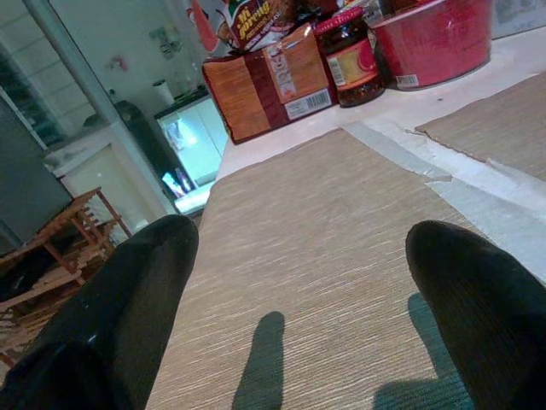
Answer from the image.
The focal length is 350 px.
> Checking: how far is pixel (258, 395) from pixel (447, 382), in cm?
My estimate is 7.1cm.
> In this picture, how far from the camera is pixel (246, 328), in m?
Depth: 0.175m.
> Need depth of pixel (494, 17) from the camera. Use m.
That's 0.426m.
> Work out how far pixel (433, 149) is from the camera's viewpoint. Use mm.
I'd say 256mm.
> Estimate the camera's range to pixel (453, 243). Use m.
0.082m.
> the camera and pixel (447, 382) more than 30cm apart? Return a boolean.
False
